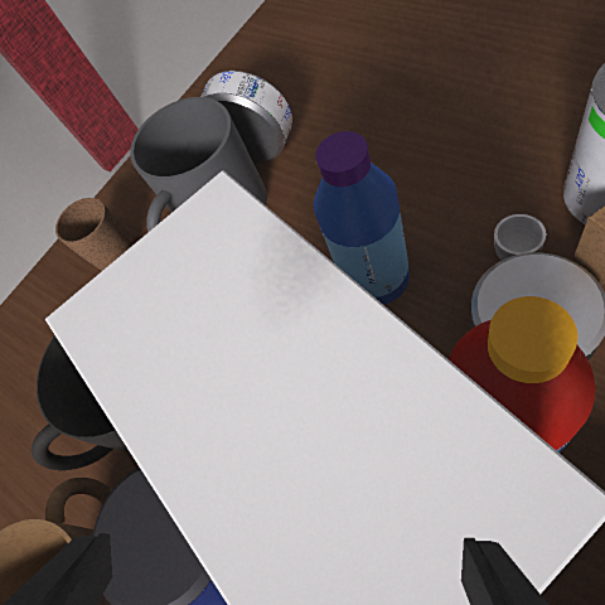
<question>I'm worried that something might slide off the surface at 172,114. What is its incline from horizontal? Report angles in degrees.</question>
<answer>89 deg.</answer>
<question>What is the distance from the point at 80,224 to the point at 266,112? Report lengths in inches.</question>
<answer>7.8 in.</answer>
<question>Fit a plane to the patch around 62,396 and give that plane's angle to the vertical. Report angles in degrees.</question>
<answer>2 deg.</answer>
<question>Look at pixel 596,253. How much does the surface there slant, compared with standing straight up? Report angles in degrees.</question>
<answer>0 deg.</answer>
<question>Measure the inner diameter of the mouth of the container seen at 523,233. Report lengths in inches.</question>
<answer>1.2 in.</answer>
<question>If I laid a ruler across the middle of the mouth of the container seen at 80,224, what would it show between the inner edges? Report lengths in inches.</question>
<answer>1.7 in.</answer>
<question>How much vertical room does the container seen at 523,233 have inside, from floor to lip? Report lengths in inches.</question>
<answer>0.7 in.</answer>
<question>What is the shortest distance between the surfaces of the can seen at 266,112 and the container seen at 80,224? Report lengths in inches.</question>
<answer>4.4 in.</answer>
